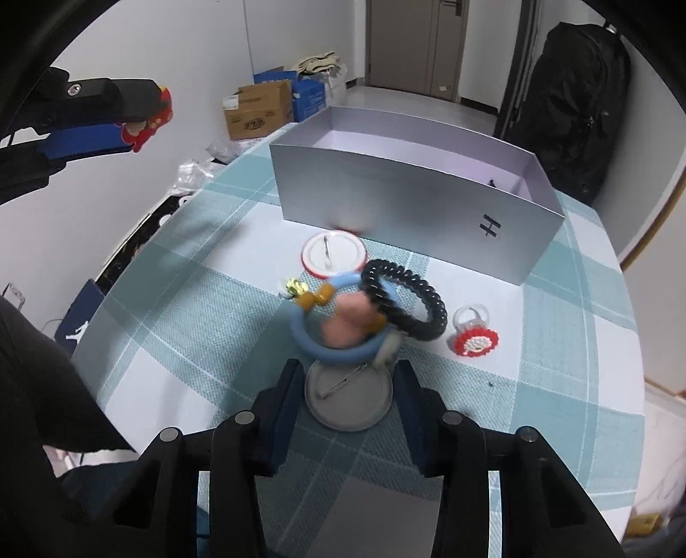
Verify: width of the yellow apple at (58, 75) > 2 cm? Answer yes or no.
I can't see the yellow apple here.

Determine the physical width of the white round badge at (332, 253). (in cm) Tell me briefly.
Probably around 4 cm.

